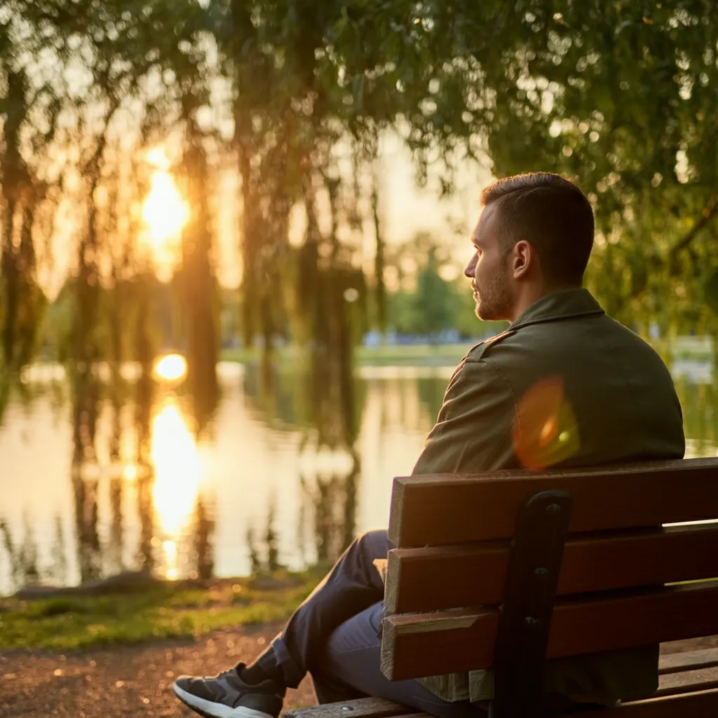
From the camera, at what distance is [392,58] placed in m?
4.06

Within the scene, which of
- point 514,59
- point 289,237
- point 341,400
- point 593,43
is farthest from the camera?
point 341,400

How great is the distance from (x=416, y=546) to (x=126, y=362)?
572 cm

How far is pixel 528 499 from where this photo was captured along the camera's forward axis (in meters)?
2.07

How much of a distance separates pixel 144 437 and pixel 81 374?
1958mm

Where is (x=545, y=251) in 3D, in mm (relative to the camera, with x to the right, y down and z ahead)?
(436, -251, 2416)

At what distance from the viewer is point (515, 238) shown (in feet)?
7.96

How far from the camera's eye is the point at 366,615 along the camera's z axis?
2.65m

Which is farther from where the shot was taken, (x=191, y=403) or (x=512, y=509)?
(x=191, y=403)

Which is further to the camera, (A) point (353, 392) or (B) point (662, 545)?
(A) point (353, 392)

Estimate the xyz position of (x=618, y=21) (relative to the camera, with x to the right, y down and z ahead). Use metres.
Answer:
(1.01, -1.31, 4.02)

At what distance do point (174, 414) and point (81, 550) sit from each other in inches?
798

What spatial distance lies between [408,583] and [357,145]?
14.6 feet

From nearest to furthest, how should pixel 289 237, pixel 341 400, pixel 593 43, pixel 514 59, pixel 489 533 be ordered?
pixel 489 533 → pixel 593 43 → pixel 514 59 → pixel 289 237 → pixel 341 400

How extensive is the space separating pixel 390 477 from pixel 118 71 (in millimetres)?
9423

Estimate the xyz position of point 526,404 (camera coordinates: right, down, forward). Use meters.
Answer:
(0.35, 0.10, 2.17)

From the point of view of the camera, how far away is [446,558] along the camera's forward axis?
2029 millimetres

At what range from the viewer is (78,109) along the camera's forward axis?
6.88 m

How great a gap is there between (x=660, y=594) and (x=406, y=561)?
66 centimetres

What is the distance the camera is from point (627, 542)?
2193 millimetres

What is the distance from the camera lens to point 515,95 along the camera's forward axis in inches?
200

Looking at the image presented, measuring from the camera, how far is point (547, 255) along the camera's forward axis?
2.41m

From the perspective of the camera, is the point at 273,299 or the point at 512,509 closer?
the point at 512,509
